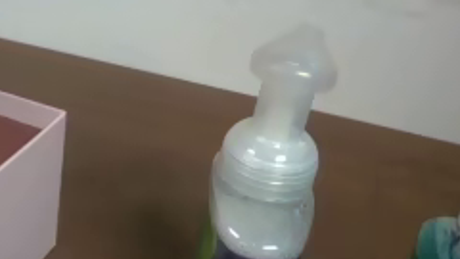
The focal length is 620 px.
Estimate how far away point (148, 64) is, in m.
0.642
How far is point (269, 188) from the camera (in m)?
0.248
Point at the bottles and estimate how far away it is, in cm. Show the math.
Location: (257, 254)
Edges: (210, 204), (311, 225)
Size in the image = sqrt((311 - 210)**2 + (225 - 204)**2) = 103 px
Physical size ~ 4.3 cm
Distance = focal length * physical size / size in the image = 620 * 4.3 / 103 = 25.9 cm
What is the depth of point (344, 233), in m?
0.444
